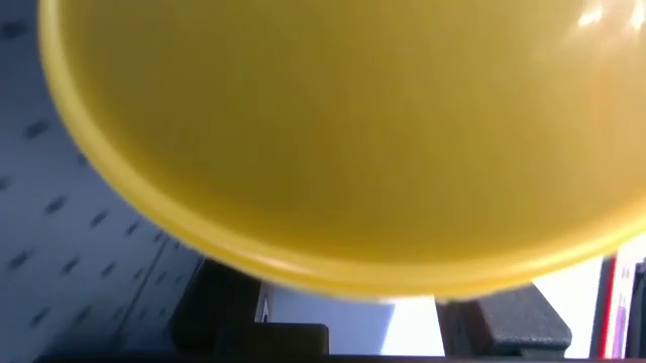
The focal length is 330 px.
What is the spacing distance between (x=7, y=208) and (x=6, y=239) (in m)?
0.013

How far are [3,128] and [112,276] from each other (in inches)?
4.00

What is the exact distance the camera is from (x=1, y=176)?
0.118 meters

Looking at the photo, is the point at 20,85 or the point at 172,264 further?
the point at 172,264

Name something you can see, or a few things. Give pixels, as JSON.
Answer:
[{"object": "yellow lid", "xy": [343, 131]}]

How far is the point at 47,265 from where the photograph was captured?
0.147 metres

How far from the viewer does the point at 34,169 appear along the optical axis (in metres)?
0.128

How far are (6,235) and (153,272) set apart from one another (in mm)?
100

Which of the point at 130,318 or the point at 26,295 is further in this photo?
the point at 130,318

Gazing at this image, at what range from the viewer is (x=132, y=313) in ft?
0.693

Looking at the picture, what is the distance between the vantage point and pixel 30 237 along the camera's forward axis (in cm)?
13.6

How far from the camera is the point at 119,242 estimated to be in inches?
7.18

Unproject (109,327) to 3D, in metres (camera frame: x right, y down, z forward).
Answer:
(-0.128, 0.085, 0.196)

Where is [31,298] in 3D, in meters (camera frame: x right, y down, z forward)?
(-0.130, 0.050, 0.145)

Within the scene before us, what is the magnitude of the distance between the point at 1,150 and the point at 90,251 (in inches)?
2.69

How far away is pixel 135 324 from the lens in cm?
21.7

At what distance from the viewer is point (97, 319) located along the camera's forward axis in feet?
0.609
